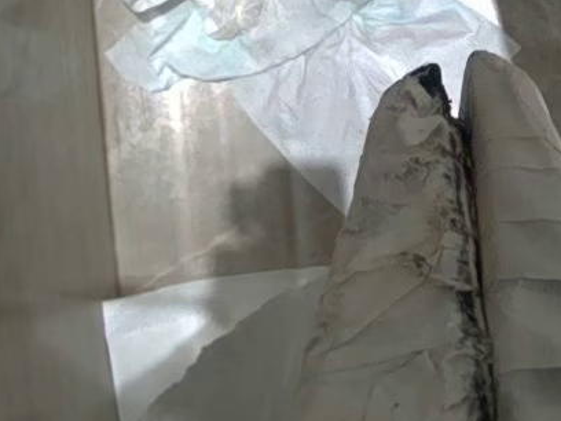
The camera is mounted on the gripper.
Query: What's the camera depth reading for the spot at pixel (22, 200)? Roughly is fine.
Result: About 530 millimeters.
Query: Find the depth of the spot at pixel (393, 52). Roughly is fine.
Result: Close to 622 millimeters.
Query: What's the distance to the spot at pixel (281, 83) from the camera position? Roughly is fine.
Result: It's about 638 millimeters away.
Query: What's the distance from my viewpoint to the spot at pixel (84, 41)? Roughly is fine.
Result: Roughly 638 millimeters from the viewpoint.
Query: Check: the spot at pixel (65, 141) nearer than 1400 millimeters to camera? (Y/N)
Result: Y.
